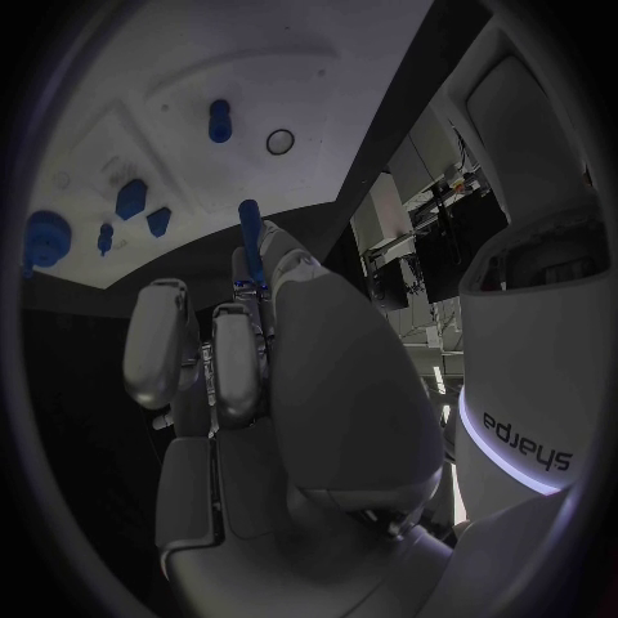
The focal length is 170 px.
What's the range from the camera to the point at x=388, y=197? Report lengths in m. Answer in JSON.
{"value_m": 1.239}
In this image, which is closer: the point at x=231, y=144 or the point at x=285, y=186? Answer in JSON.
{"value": "point at x=231, y=144"}
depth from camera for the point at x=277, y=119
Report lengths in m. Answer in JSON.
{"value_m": 0.092}
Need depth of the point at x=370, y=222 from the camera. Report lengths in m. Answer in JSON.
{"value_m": 1.261}
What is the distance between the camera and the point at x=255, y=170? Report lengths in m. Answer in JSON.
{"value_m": 0.131}
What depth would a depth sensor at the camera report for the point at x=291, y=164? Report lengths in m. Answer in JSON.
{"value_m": 0.139}
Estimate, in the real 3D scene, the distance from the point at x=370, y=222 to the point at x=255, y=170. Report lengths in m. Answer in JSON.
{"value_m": 1.342}
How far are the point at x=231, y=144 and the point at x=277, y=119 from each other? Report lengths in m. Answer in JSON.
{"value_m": 0.036}
